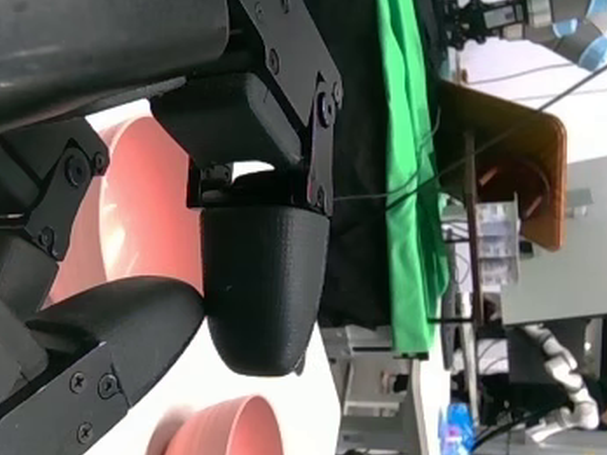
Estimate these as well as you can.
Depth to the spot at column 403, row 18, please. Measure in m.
1.067 m
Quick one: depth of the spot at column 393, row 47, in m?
1.040 m
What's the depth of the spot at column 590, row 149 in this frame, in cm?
227.1 cm
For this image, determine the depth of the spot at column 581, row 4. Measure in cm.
135.1 cm
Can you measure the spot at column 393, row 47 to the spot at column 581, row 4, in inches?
20.6 in
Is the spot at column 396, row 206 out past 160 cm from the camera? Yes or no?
No
